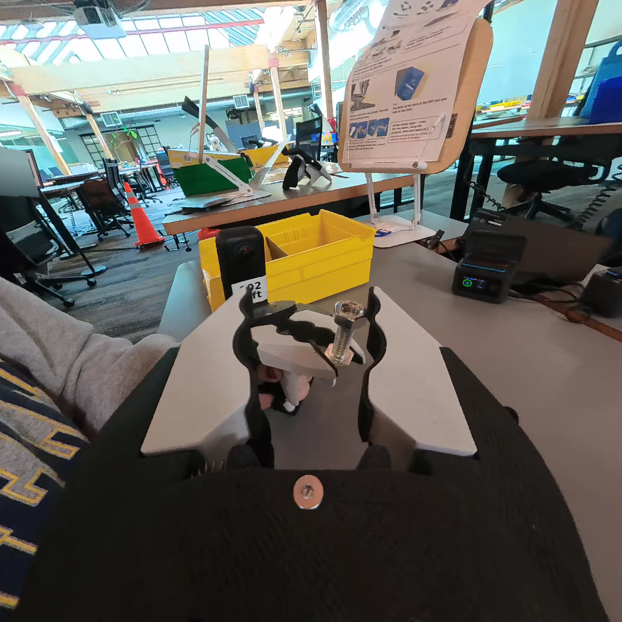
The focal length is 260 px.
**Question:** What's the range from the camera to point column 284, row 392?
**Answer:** 0.21 meters

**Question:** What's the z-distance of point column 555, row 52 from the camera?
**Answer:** 1.90 meters

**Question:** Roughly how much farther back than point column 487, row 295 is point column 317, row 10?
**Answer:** 4.37 meters

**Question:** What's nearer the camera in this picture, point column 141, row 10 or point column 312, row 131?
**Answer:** point column 312, row 131

